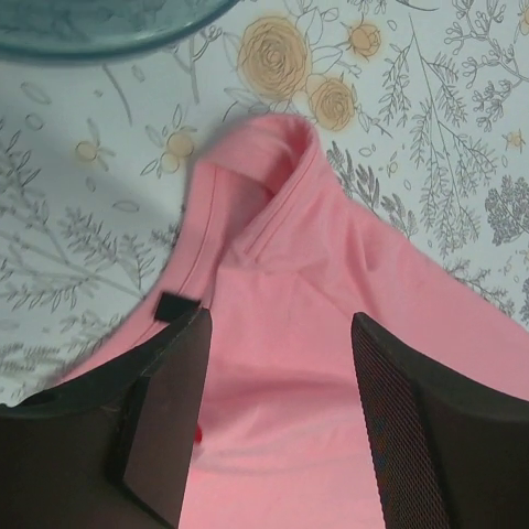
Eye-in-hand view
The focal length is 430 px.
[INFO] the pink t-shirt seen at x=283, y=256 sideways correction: 0.2 cm to the right
